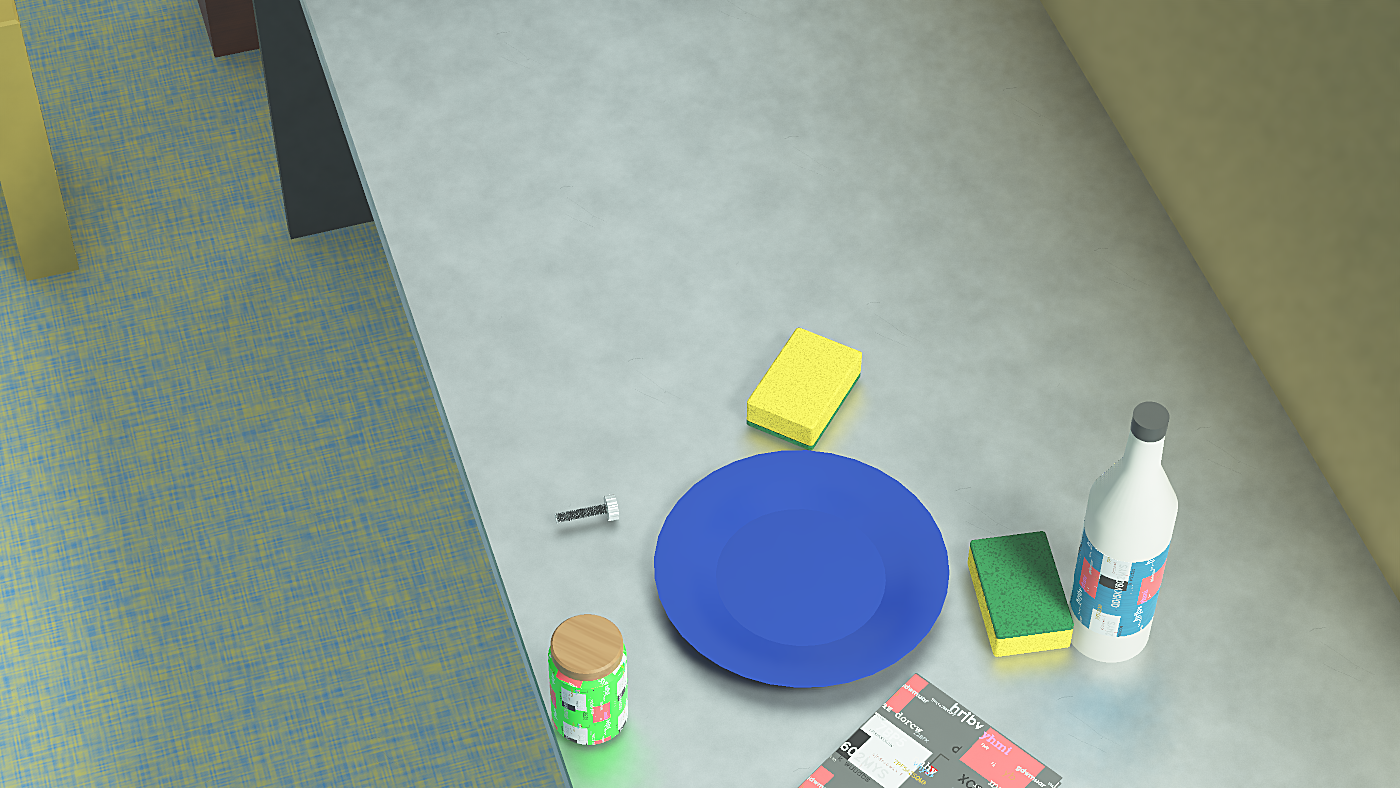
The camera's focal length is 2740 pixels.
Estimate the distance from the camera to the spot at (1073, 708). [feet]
8.0 ft

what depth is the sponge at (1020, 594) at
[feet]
8.1 ft

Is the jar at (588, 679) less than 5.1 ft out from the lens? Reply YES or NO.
NO

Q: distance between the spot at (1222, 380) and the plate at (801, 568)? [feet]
1.6 ft

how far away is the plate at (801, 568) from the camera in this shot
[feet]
8.3 ft

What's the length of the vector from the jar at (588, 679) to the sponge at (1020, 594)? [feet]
1.4 ft

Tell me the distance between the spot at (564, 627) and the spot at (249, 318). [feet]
5.1 ft

